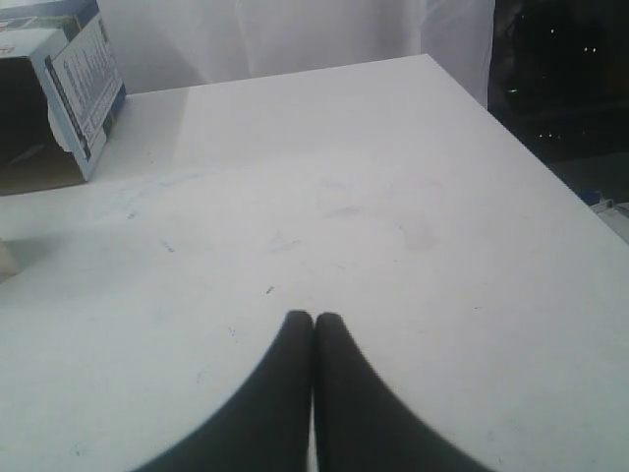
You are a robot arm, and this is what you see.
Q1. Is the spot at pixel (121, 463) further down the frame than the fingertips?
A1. yes

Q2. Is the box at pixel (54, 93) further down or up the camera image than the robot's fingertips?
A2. up

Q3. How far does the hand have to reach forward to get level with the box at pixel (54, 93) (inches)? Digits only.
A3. 14.0

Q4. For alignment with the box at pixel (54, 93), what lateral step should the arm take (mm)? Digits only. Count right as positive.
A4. -230

